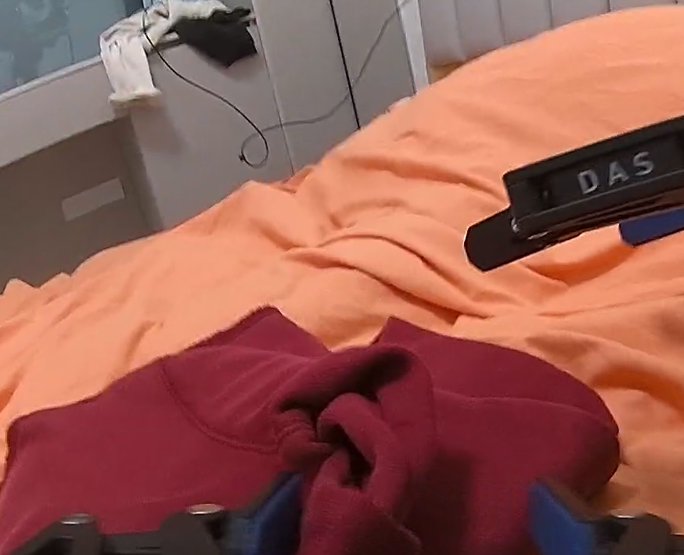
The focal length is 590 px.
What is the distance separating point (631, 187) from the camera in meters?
0.158

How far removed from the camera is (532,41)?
628 millimetres

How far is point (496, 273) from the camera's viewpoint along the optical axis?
0.424 metres

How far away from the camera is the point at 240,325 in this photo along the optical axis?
37.8 cm

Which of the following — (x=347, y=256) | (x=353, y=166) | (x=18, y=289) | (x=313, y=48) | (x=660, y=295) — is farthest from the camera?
(x=313, y=48)

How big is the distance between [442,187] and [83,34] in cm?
243.1

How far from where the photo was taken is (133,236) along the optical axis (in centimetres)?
230.3

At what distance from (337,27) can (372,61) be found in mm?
183

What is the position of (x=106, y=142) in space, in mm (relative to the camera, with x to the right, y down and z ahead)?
(-959, -559, 2200)

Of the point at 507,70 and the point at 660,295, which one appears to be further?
the point at 507,70

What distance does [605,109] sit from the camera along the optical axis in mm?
512

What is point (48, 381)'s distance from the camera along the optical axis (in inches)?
17.85

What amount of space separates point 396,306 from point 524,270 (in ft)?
0.331

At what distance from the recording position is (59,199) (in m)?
2.153

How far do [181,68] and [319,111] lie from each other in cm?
50.8

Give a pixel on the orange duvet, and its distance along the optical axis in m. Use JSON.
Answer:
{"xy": [567, 291], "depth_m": 0.405}

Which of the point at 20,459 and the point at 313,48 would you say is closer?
the point at 20,459

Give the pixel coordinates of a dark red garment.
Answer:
[221, 433]

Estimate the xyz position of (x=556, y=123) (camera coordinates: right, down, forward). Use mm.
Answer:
(203, -154, 531)
